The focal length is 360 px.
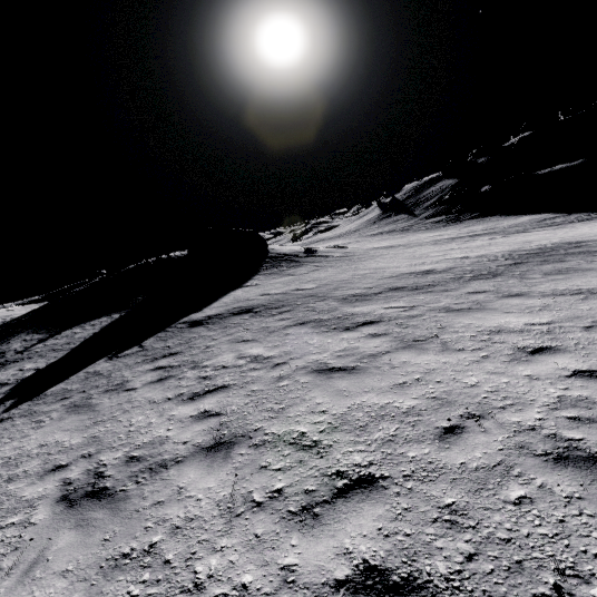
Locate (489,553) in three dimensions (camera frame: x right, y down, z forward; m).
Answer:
(1.45, 1.93, 2.85)

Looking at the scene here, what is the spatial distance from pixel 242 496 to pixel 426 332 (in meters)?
5.27

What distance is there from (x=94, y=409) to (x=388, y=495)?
6.83 metres

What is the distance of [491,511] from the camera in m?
3.18

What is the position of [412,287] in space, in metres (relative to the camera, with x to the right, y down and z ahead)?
(4.03, -0.40, 12.58)

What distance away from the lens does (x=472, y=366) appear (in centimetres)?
582

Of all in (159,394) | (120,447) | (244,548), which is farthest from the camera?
(159,394)

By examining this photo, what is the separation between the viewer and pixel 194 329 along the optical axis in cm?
1336

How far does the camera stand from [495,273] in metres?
12.5

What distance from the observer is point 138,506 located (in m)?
4.37

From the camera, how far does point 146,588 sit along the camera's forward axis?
326 centimetres

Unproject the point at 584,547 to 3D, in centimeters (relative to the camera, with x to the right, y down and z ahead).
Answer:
(208, 181, 273)

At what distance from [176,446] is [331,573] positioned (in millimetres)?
3289

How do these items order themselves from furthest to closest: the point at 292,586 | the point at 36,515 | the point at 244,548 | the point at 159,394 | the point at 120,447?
the point at 159,394 > the point at 120,447 > the point at 36,515 > the point at 244,548 > the point at 292,586

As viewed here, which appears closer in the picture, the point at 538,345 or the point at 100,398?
the point at 538,345

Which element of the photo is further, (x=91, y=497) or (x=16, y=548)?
(x=91, y=497)

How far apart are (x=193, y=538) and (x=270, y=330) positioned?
7.31m

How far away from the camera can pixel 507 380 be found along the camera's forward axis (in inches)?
204

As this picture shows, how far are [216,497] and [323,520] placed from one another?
4.46ft

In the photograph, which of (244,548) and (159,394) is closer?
(244,548)

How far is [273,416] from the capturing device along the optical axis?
5686mm

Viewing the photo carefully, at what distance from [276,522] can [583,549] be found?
2475mm

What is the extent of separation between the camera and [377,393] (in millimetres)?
5589
